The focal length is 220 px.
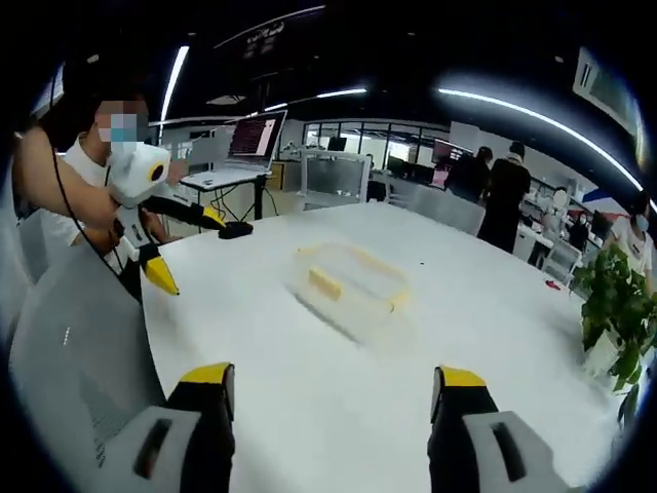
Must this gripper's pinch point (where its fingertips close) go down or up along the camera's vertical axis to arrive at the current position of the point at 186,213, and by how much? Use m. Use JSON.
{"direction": "up", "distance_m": 0.128}

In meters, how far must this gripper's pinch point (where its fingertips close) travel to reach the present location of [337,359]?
0.146

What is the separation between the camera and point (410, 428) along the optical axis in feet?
0.557

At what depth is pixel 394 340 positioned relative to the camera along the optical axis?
29.3 cm

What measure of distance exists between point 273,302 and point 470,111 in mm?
5328

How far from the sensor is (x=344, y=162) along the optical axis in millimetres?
1268

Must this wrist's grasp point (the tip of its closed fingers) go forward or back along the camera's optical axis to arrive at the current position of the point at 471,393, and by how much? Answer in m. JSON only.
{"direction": "back", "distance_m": 0.065}

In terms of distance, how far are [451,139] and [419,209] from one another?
14.128ft

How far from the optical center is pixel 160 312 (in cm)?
26.9

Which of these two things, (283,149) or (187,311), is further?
(283,149)

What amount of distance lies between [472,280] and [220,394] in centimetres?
58.5

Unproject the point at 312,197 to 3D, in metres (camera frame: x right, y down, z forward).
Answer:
(-0.120, -0.445, 1.448)

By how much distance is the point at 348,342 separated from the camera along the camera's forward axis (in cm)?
28.4

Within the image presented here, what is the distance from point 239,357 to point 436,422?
242mm

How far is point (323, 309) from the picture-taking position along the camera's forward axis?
13.49 inches

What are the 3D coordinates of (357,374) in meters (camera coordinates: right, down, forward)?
(0.034, 0.138, 0.238)

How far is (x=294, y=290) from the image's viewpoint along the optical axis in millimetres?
378

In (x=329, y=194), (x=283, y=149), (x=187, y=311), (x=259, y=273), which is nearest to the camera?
(x=187, y=311)

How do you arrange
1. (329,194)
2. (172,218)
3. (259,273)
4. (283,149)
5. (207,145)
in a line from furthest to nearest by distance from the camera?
(283,149) > (207,145) > (329,194) > (259,273) > (172,218)

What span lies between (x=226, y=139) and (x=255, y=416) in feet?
19.372

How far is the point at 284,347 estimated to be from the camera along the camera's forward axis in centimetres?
26.4

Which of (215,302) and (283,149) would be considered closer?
(215,302)

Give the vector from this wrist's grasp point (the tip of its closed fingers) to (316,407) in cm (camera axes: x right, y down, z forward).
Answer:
(-2.5, 10.0, 6.6)

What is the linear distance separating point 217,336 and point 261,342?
66 mm

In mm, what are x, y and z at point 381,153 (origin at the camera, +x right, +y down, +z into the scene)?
(1289, -2721, 4834)

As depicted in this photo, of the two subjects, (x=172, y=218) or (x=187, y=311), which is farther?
(x=187, y=311)

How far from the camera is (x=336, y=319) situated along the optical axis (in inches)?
12.75
